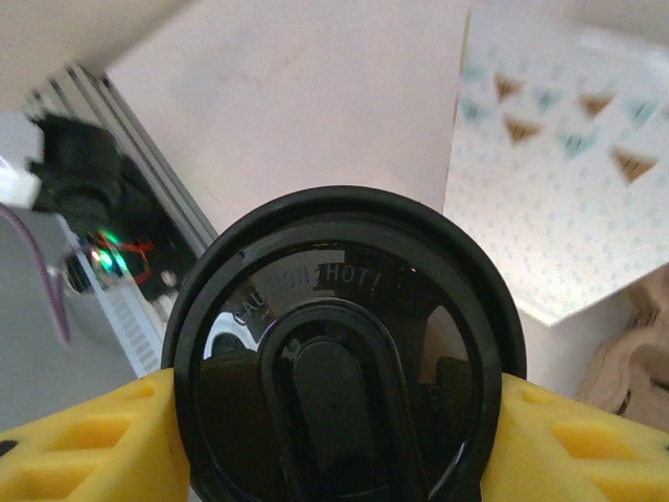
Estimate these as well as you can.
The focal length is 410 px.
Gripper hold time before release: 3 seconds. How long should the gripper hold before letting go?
3 seconds

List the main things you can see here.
lidded cup, yellow gripper fingers, patterned paper, electronics, purple cable

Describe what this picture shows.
Two yellow gripper fingers are on either side of a cup with a black lid, with patterned paper and some electronics in the blurry background.

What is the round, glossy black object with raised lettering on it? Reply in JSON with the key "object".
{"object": "cup lid"}

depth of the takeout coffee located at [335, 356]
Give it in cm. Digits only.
8.4

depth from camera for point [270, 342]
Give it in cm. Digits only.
8.7

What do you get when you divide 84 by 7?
Dividing 84 by 7 gives 12.

